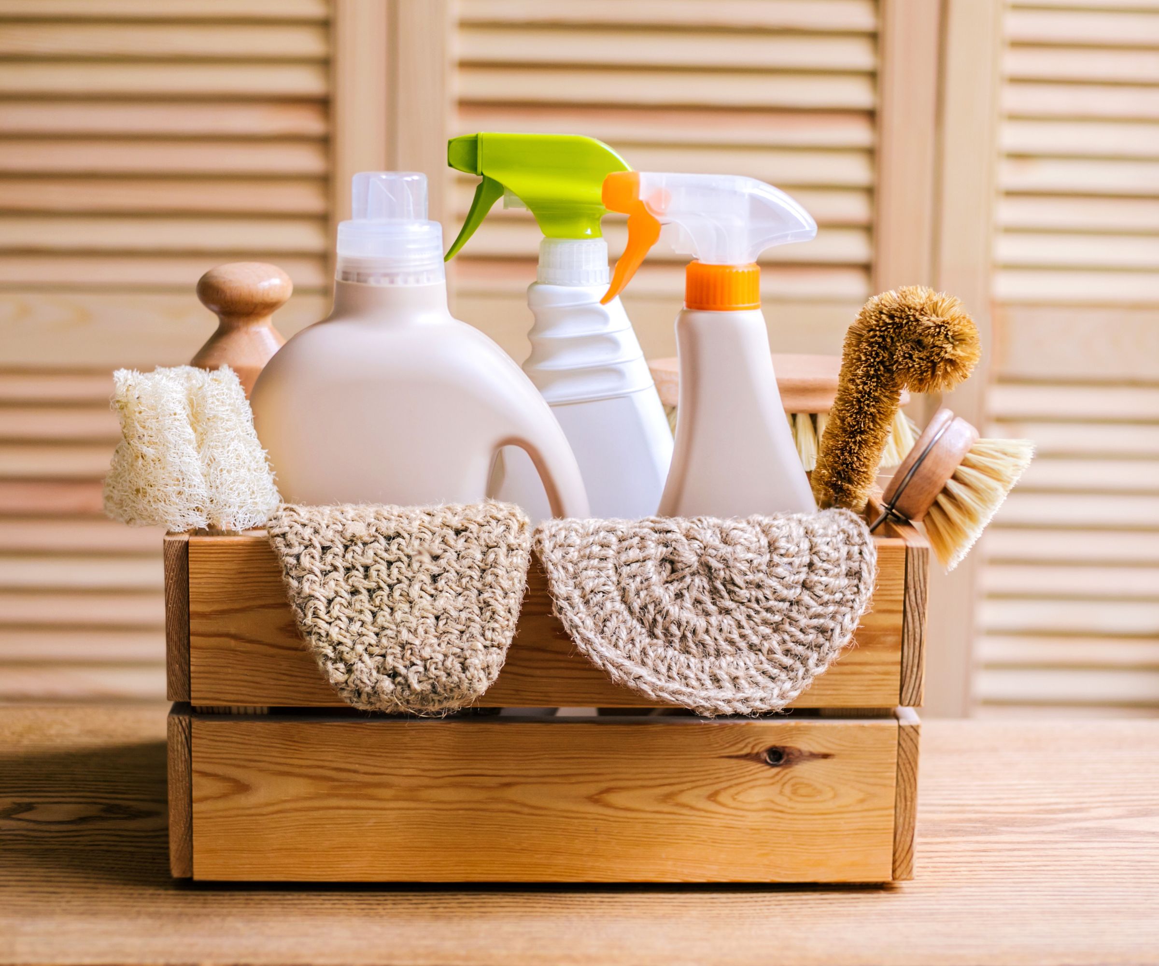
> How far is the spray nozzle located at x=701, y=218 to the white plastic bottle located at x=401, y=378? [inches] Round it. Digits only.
6
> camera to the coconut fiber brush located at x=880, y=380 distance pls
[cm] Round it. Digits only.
78
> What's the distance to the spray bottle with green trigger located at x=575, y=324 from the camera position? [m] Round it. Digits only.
0.82
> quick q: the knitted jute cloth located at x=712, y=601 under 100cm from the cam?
Yep
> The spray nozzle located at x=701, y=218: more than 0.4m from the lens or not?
Yep
